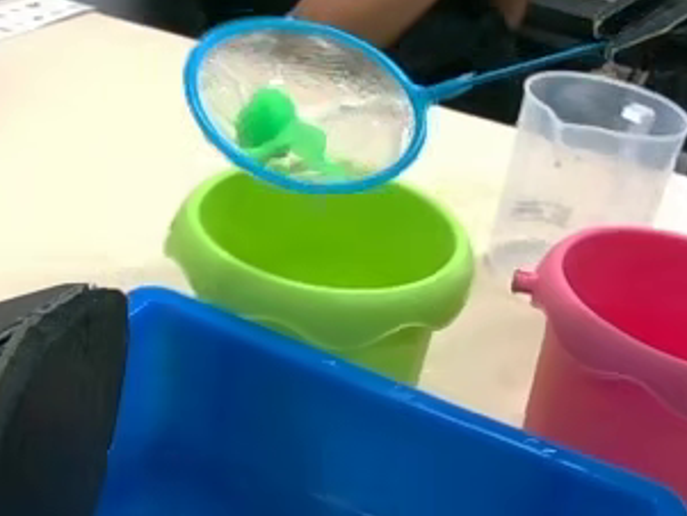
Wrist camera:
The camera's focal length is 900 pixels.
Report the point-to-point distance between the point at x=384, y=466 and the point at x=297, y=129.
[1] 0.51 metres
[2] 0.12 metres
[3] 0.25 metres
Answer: [2]
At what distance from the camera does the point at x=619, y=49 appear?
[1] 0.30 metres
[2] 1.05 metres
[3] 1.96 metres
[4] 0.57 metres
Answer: [1]
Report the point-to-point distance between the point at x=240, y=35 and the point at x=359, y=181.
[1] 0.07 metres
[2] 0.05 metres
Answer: [1]
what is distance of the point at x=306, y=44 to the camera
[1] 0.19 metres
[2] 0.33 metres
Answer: [2]
